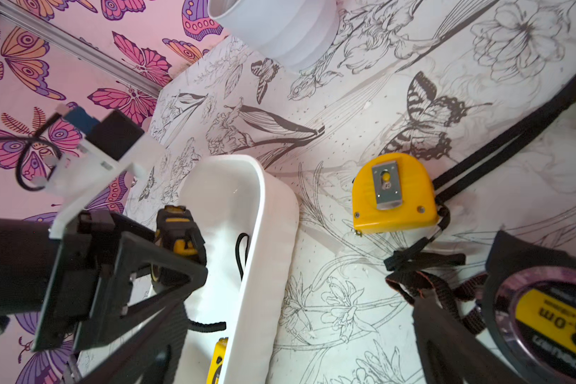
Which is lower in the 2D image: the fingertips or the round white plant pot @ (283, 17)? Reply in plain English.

The fingertips are lower in the 2D image.

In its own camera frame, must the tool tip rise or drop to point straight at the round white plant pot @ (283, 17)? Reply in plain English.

Up.

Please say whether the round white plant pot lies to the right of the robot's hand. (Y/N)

N.

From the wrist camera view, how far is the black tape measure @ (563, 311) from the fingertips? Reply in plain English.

roughly 111 millimetres

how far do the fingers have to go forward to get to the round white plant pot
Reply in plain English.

About 218 millimetres.

